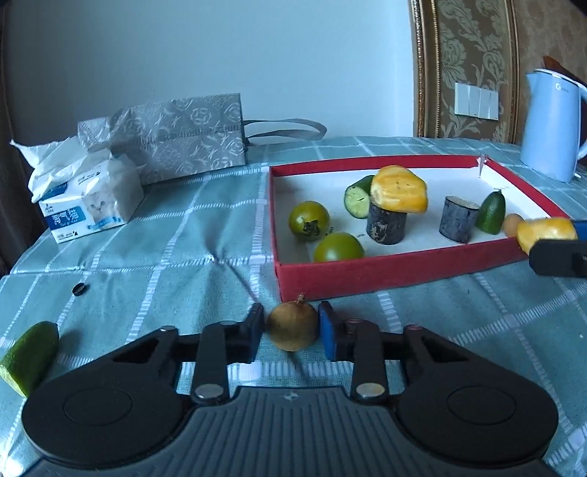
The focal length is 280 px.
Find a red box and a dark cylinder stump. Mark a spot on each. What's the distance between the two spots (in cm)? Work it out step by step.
Red box: at (367, 273), depth ≈ 16.5 cm
Dark cylinder stump: at (386, 225), depth ≈ 21.1 cm
Offset across the image ≈ 4.5 cm
Depth offset = 21.1 - 16.5 = 4.6 cm
Total distance = √(offset across the image² + depth offset²) = √(4.5² + 4.6²) = 6.4 cm
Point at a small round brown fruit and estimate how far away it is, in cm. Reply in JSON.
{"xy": [292, 327], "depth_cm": 13.7}
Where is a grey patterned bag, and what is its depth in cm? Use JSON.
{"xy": [183, 143], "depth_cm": 38.3}
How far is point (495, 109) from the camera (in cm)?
55.8
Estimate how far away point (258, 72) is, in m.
0.582
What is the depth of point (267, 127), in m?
0.503
